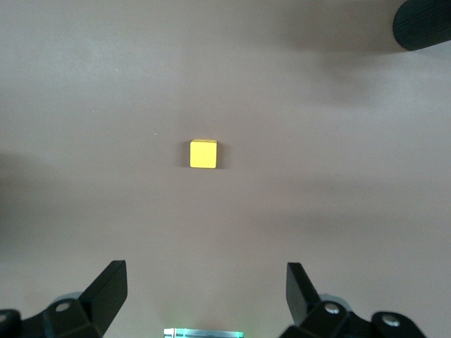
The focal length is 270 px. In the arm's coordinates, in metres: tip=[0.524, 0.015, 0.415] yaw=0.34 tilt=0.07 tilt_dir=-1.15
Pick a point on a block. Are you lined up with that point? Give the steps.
Block: at (202, 149)
Spot straight below the gripper: (218, 160)
Gap right in the image ≈ -0.029 m
Gap up in the image ≈ 0.031 m
Image right, in the arm's axes = (cos(yaw), sin(yaw)) = (cos(0.34), sin(0.34)) = (0.943, 0.333)
Image up, in the arm's axes = (-sin(yaw), cos(yaw)) = (-0.333, 0.943)
Move = gap right × image right + gap up × image up = -0.029 × (0.943, 0.333) + 0.031 × (-0.333, 0.943) = (-0.038, 0.020) m
Goal = tip + move = (0.524, 0.015) + (-0.038, 0.020) = (0.486, 0.035) m
Distance to move = √((-0.038)² + 0.020²) = 0.043 m
Lined up (within 0.02 m)? 0.043 ≥ 0.02, so no
